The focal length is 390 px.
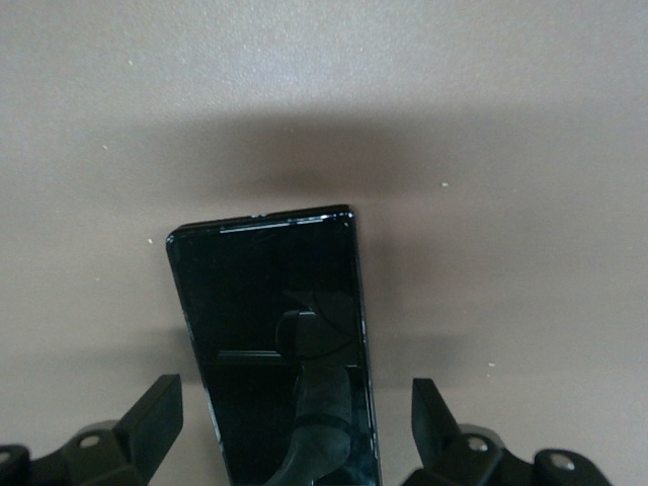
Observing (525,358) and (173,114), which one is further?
(525,358)

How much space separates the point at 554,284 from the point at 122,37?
18.7cm

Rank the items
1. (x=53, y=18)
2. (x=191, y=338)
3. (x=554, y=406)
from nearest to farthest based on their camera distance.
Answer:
(x=53, y=18) < (x=191, y=338) < (x=554, y=406)

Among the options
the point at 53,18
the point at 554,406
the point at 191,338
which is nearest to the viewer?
the point at 53,18

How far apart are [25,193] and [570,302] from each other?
223 millimetres

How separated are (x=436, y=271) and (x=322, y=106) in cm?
7.9

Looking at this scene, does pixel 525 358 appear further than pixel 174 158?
Yes

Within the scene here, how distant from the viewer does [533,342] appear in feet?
0.563

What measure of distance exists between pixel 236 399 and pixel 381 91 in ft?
0.452

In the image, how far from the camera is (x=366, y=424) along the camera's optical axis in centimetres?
17.2

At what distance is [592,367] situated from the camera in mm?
176

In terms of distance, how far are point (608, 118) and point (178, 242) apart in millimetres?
163

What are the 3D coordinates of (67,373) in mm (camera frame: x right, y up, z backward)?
(-117, -58, -175)

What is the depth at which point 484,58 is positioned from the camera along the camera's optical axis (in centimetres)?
13.3

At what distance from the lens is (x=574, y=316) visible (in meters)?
0.167

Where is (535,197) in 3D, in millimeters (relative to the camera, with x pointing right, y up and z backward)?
(80, 18, -150)

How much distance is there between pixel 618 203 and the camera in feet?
0.493

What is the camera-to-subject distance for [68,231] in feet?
0.501

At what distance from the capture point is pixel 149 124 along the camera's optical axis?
0.457 feet

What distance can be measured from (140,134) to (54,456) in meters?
0.103

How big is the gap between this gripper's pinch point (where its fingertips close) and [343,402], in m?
0.020

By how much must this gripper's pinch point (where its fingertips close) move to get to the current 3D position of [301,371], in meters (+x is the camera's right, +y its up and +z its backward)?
(0.000, 0.007, 0.001)

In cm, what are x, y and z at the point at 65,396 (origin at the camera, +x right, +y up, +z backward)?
(-12.1, -7.0, -18.0)

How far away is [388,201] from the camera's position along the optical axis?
0.491 ft

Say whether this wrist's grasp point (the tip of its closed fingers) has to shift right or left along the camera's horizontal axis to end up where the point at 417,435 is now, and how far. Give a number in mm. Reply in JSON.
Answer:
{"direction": "right", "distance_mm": 43}

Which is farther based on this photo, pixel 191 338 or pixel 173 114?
pixel 191 338

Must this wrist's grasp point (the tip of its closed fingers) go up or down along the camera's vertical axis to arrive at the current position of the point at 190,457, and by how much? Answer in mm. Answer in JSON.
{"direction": "down", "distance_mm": 46}
